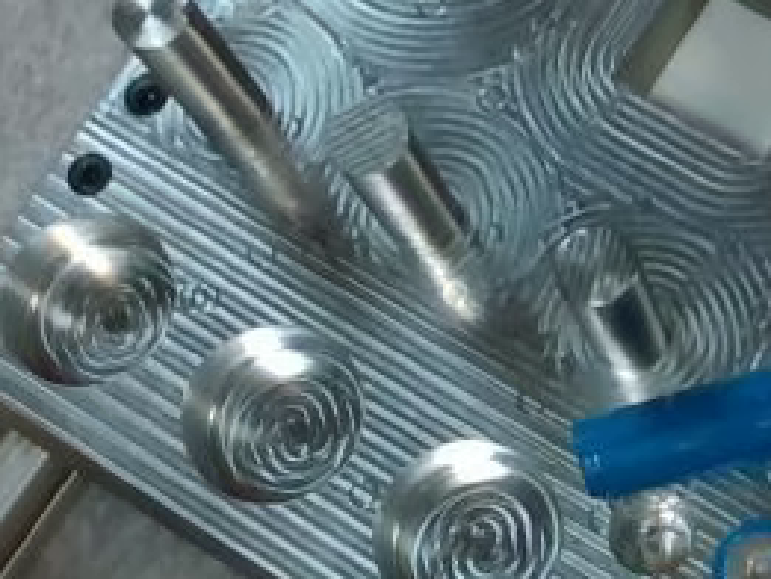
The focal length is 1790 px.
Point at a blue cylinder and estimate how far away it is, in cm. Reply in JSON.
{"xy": [745, 420], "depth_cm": 36.1}
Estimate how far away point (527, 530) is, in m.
0.38
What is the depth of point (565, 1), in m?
0.41
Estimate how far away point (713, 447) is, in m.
0.36
